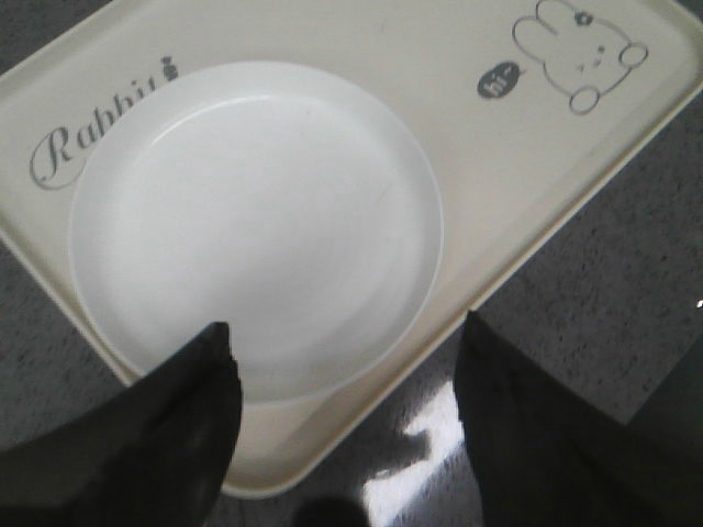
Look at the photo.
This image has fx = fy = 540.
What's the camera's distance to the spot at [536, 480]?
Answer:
0.081 m
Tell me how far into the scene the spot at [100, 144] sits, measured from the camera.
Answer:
0.274 m
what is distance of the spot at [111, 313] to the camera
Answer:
0.260 m
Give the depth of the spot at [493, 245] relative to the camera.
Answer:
0.289 m
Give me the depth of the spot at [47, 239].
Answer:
0.282 m
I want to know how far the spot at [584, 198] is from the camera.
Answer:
0.291 m
